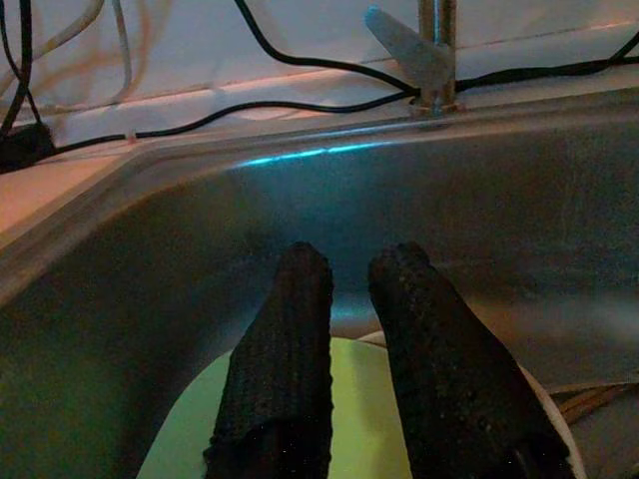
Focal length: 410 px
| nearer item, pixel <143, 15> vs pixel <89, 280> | pixel <89, 280> |
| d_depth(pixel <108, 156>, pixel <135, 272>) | 0.107 meters |
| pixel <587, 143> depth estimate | 0.268 meters |
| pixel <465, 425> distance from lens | 0.056 meters |
